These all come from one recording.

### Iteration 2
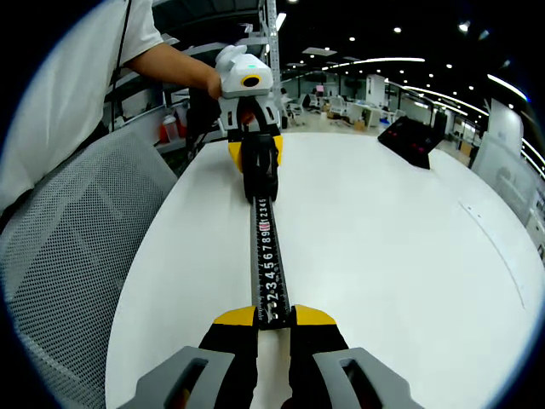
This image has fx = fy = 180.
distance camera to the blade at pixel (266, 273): 147 mm.
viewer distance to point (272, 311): 112 mm.
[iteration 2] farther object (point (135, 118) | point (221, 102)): Point (135, 118).
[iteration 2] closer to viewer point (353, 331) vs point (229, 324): Point (229, 324).

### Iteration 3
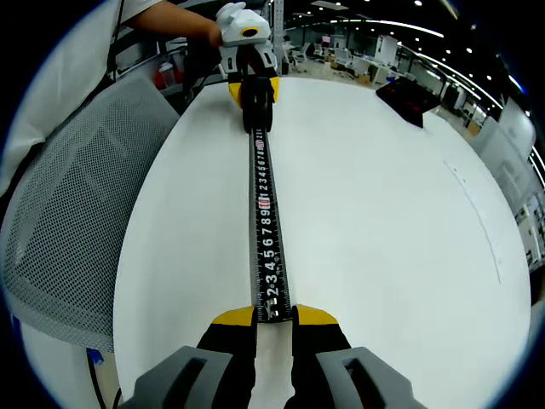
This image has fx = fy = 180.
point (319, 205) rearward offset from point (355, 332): 64 mm.
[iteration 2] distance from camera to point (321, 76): 4398 mm.
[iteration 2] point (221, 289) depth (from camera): 146 mm.

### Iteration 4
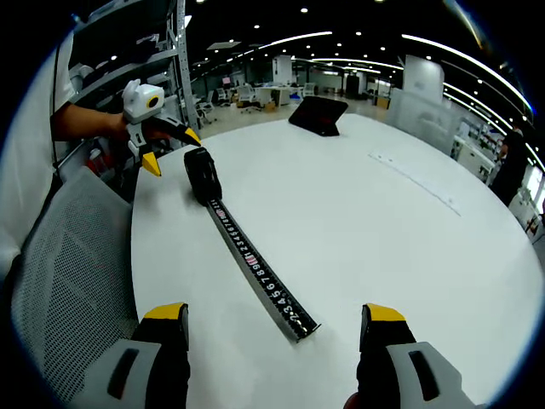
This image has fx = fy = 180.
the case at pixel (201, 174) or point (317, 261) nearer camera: Point (317, 261).

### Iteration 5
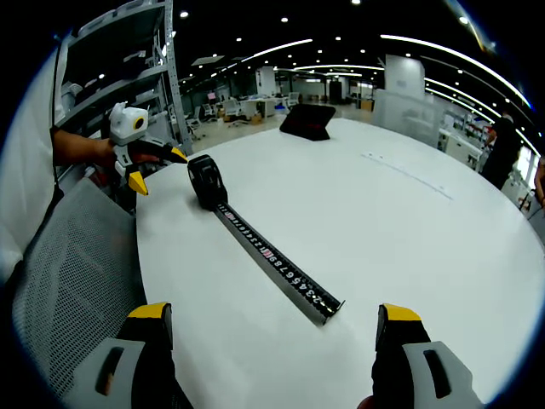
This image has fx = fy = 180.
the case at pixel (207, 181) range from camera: 283 mm.

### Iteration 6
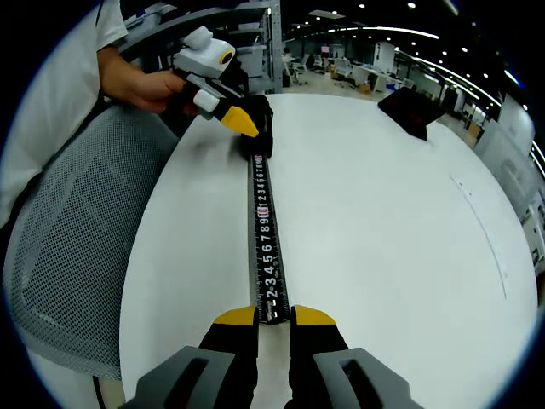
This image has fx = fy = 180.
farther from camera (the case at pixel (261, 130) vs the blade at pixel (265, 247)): The case.
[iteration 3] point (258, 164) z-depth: 203 mm.
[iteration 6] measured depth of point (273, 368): 107 mm.
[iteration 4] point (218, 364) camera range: 123 mm.
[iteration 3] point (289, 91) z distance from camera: 364 mm.
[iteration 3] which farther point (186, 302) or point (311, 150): Point (311, 150).
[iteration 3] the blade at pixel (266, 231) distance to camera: 157 mm.
